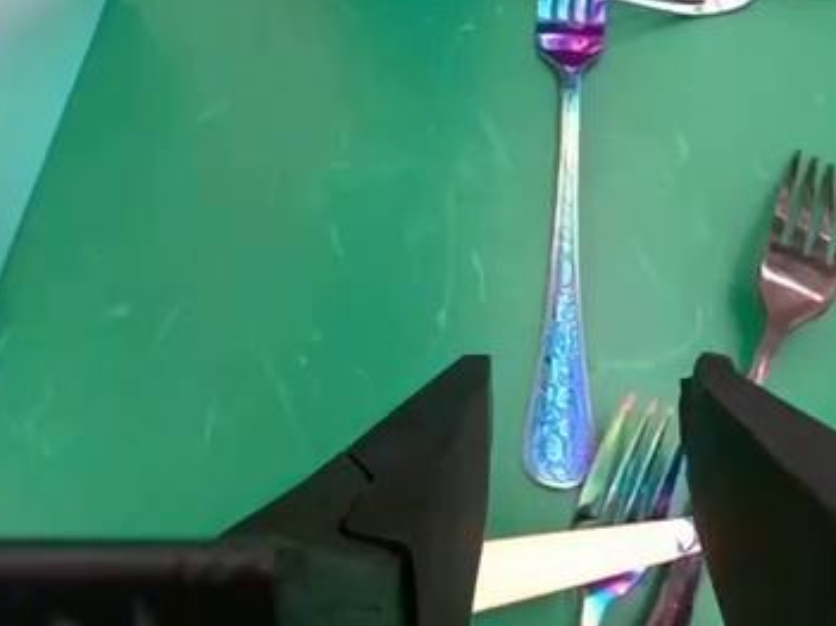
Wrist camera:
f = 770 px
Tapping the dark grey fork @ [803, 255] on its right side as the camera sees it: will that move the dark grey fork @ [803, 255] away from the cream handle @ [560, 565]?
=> no
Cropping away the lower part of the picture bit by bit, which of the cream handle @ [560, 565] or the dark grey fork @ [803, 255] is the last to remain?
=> the dark grey fork
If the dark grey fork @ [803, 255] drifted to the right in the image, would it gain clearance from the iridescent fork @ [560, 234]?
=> yes
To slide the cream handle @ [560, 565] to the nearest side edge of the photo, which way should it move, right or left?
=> right
